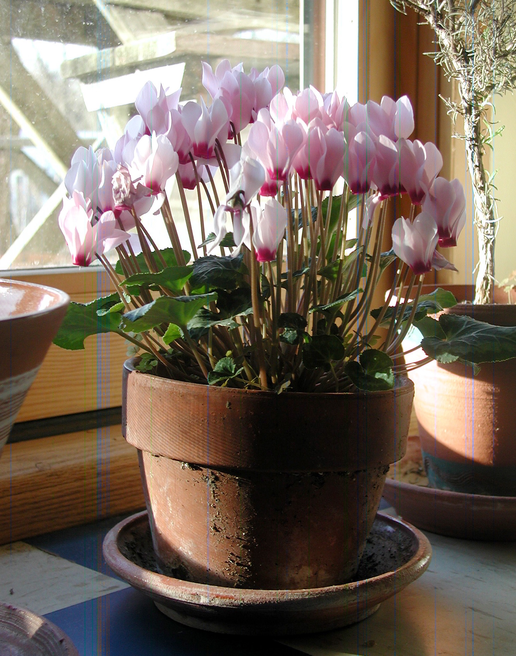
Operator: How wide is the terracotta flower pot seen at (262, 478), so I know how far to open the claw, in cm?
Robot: 13.2
